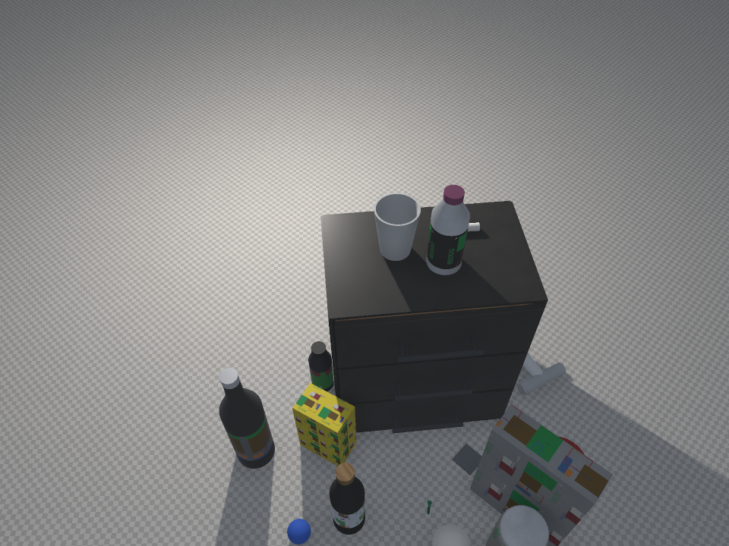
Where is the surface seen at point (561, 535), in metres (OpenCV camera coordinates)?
(0.331, 0.440, 1.007)

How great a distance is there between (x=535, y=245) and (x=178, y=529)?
1052 millimetres

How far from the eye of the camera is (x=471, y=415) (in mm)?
1211

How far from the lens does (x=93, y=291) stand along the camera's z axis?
4.803 feet

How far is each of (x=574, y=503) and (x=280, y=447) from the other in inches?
22.52

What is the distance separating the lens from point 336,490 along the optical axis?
984 millimetres

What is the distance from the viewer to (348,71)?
2055 millimetres

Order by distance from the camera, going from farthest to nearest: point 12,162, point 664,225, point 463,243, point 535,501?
point 12,162
point 664,225
point 535,501
point 463,243

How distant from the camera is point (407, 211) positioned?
972 millimetres

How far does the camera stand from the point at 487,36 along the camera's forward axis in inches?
86.26

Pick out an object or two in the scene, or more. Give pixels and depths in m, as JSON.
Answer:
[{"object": "bottle", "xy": [320, 366], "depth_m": 1.207}]

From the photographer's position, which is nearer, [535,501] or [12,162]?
[535,501]

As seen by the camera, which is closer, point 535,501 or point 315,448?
point 535,501

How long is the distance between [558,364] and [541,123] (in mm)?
882

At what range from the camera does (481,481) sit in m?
1.095

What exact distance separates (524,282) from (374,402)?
1.211ft

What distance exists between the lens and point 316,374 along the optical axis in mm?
1228

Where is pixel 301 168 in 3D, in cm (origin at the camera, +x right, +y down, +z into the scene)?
(-18.4, -30.3, 174.2)
